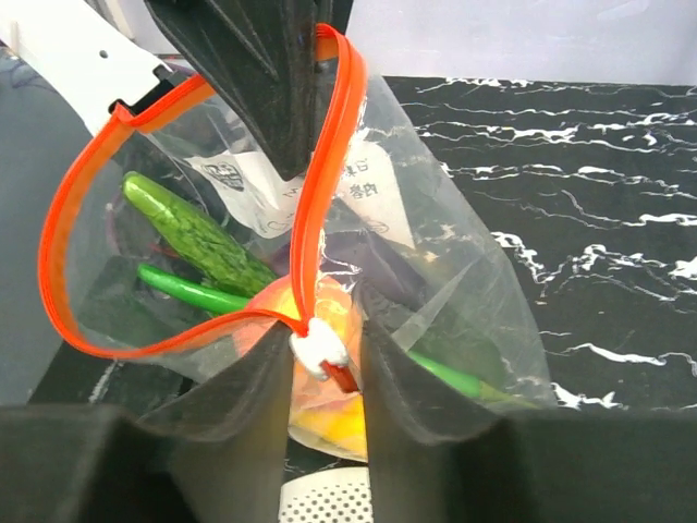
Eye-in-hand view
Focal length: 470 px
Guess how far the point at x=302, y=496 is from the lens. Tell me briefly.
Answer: Around 242 mm.
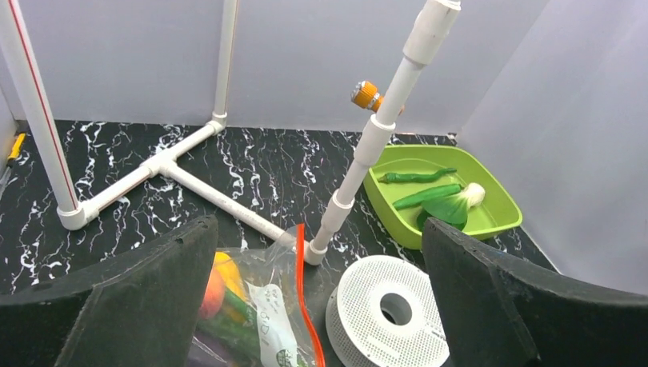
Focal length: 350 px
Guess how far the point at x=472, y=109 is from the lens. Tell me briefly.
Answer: Around 1111 mm.
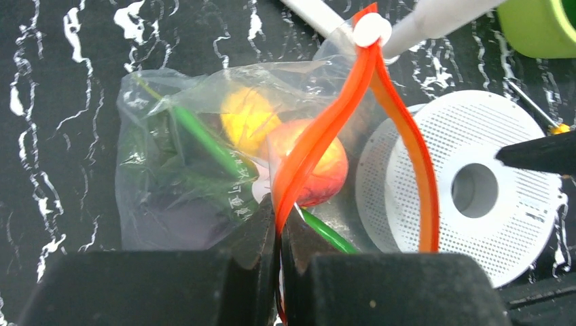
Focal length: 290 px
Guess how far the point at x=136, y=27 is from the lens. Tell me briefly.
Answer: Around 292 mm.
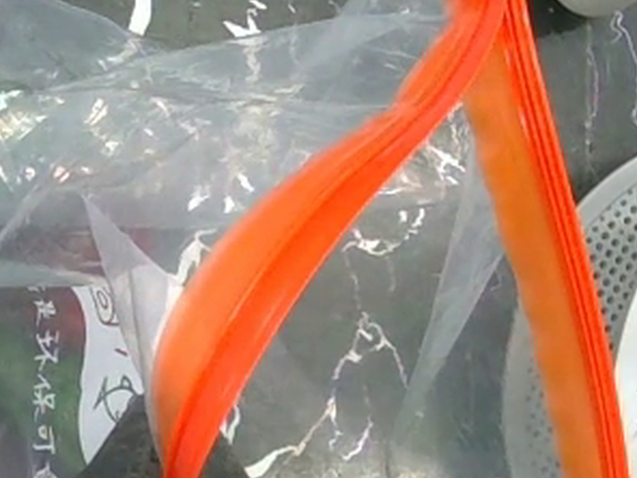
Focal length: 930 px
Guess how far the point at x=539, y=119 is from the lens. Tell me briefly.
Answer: Around 153 mm.
